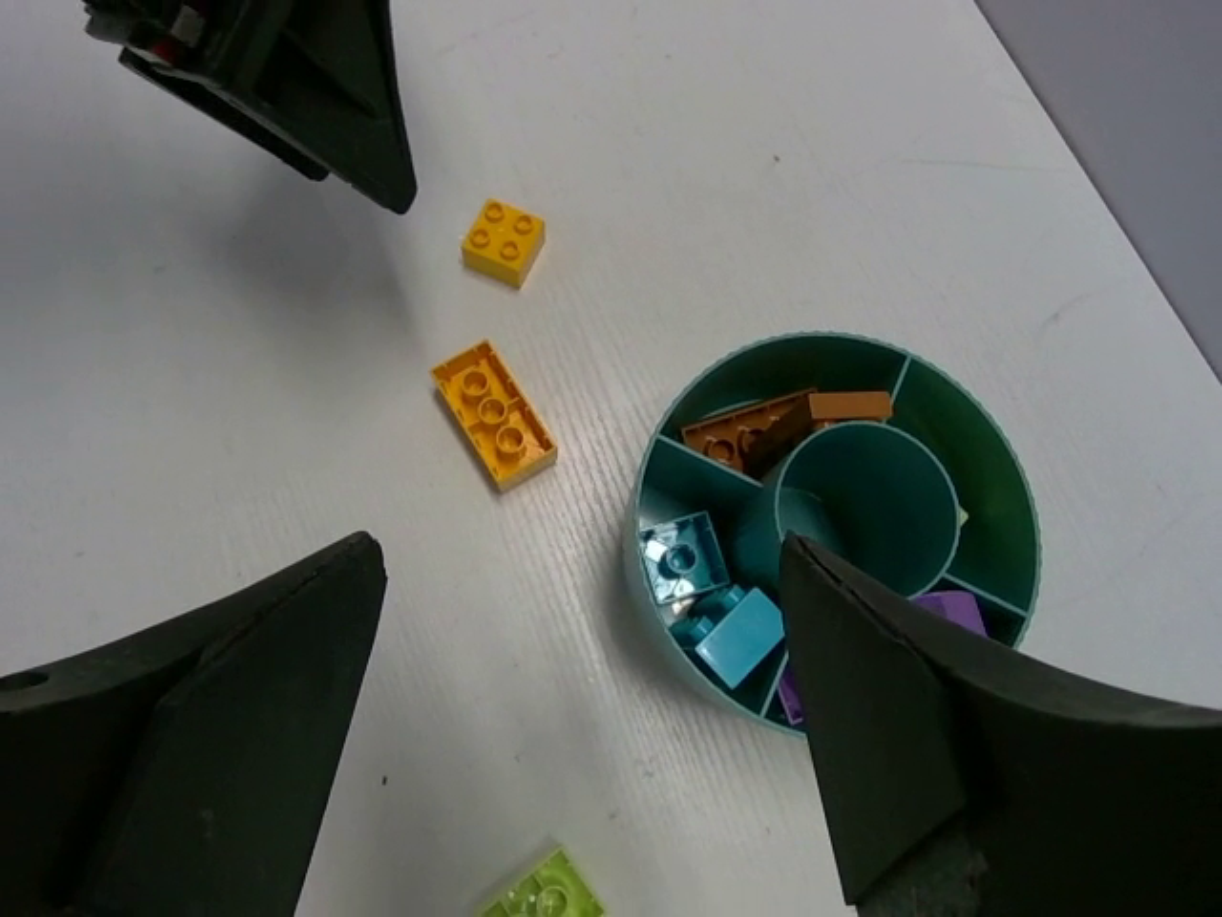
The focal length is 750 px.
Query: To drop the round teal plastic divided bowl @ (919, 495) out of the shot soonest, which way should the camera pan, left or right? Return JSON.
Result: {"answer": "left"}
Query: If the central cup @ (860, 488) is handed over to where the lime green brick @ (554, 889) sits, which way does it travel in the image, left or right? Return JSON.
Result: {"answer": "left"}
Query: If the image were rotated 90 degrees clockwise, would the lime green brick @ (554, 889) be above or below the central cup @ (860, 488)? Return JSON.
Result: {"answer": "above"}
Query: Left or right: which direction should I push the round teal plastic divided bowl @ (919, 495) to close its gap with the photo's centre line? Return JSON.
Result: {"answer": "left"}
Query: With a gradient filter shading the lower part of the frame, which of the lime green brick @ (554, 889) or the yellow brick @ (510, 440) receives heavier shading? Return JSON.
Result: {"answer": "the lime green brick"}
